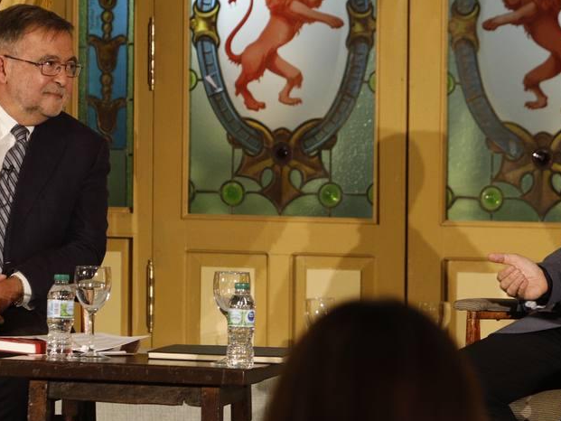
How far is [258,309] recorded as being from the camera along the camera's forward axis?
9560 mm

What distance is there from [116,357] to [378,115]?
125 inches

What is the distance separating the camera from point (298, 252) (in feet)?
31.3

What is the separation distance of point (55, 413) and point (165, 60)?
2.25 meters

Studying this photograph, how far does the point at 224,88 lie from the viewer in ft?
31.8

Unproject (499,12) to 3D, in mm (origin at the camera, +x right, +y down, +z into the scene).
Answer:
(727, -660, 9257)

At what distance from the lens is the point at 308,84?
9.57m

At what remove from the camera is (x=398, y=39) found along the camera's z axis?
932cm

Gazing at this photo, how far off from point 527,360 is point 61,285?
1.14 metres

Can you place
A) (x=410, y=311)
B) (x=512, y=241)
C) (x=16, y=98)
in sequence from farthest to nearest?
1. (x=512, y=241)
2. (x=16, y=98)
3. (x=410, y=311)

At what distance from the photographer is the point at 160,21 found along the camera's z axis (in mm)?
9641

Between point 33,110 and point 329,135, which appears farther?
point 329,135

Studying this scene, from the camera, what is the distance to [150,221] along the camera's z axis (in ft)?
32.0

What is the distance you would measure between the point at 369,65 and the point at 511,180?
0.64 meters

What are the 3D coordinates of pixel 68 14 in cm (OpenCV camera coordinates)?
(-74, -68, 976)

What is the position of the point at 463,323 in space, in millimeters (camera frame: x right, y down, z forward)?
(622, 385, 9460)

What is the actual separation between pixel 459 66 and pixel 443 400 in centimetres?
679

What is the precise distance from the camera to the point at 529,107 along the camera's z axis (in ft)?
30.3

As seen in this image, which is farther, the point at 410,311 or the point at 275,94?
the point at 275,94

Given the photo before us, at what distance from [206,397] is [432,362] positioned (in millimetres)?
3373

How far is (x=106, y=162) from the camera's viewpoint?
25.3 ft

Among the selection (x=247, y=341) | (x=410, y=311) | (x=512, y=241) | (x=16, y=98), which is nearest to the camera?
(x=410, y=311)
